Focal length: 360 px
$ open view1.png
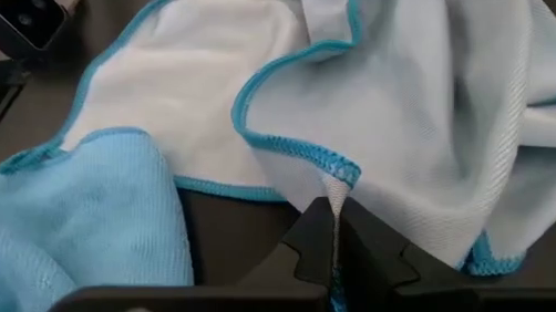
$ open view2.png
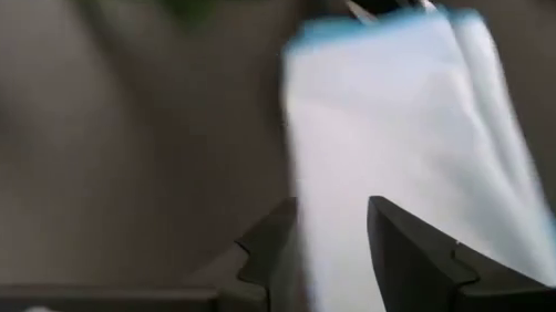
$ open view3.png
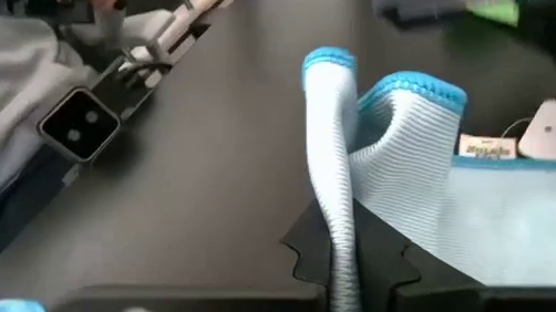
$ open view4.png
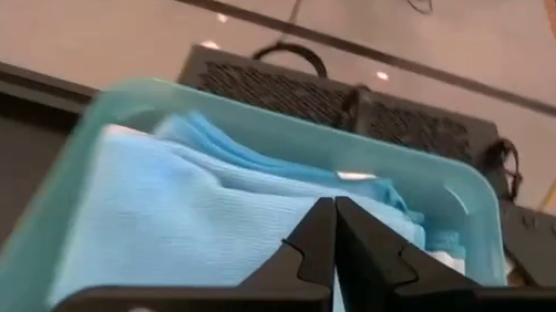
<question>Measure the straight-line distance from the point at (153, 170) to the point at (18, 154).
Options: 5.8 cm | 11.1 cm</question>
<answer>11.1 cm</answer>
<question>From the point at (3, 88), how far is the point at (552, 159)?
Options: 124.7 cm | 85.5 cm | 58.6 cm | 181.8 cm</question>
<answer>181.8 cm</answer>
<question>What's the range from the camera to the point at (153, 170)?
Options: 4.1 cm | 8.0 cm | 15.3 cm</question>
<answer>15.3 cm</answer>
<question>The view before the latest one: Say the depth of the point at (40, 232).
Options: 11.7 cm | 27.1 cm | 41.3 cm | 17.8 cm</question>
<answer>27.1 cm</answer>
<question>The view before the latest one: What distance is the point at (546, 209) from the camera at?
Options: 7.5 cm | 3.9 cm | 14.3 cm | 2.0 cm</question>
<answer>14.3 cm</answer>
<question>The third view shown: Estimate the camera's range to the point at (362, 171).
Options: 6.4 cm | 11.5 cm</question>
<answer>11.5 cm</answer>
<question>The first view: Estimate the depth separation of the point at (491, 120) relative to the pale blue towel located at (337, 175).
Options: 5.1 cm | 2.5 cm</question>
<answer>2.5 cm</answer>
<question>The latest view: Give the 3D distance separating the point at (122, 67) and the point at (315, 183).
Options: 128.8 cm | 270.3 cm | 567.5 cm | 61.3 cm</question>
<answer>128.8 cm</answer>
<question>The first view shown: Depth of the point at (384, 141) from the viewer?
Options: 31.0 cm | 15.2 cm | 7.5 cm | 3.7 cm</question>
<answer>15.2 cm</answer>
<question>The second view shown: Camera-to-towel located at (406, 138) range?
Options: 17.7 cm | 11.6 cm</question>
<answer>17.7 cm</answer>
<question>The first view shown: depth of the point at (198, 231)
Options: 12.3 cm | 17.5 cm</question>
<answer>17.5 cm</answer>
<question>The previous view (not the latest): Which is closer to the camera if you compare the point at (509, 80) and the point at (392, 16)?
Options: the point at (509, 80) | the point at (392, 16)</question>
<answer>the point at (392, 16)</answer>
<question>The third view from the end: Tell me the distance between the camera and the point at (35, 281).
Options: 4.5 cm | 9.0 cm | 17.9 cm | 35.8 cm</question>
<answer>17.9 cm</answer>
